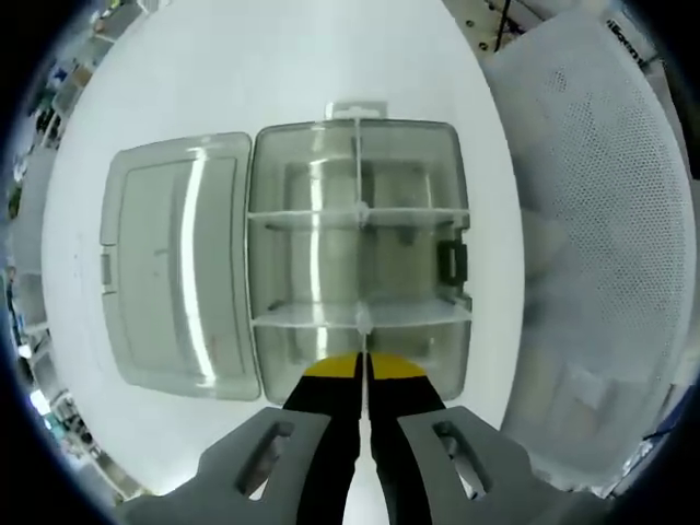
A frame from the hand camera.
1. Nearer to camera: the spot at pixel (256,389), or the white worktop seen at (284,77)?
The spot at pixel (256,389).
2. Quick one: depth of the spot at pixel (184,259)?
11.2 centimetres.
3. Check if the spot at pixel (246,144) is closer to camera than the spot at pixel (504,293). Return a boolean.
True
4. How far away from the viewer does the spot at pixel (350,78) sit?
16.2 centimetres.
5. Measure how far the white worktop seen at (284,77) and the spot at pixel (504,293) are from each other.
27.1 centimetres.
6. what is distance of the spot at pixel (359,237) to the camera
15.8 centimetres.
